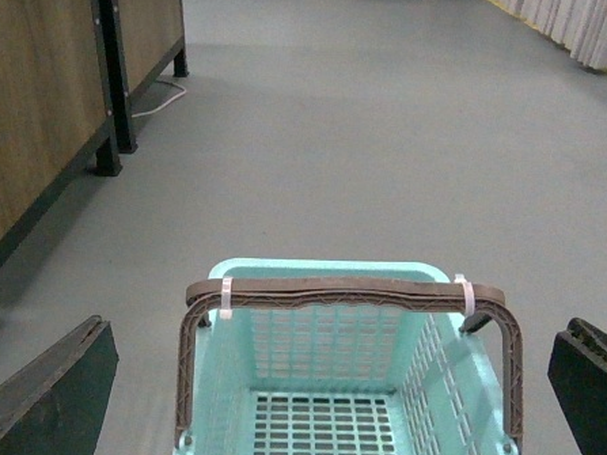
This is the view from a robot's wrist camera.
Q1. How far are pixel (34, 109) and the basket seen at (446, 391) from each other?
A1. 767 mm

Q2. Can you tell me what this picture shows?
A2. The picture shows an empty pale green plastic basket with a brown handle on a grey floor, with dark gripper jaws at both sides and a wooden-panelled piece of furniture at the upper left.

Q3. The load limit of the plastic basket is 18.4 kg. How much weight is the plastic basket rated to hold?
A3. The plastic basket is rated to hold 18.4 kg.

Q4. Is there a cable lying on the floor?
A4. Yes, a pale cable is lying on the floor near the dark legs at the upper left.

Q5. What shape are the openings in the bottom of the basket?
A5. The openings in the bottom of the basket are rectangular.

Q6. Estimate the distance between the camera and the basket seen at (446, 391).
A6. 571 mm

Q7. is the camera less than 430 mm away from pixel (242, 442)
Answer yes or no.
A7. No

